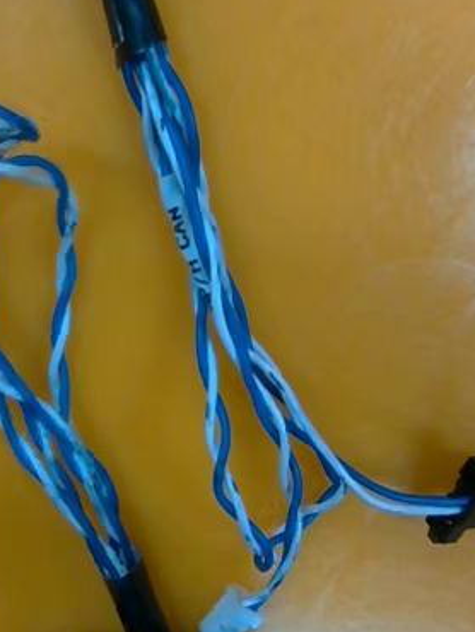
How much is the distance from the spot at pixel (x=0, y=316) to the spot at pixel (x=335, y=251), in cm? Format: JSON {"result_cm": 4.2}
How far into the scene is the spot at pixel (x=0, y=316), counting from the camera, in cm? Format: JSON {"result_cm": 8.2}
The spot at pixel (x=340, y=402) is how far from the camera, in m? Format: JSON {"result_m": 0.090}
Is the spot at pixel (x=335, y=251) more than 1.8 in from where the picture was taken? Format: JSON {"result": true}
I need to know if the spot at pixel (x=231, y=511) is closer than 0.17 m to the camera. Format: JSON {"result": true}
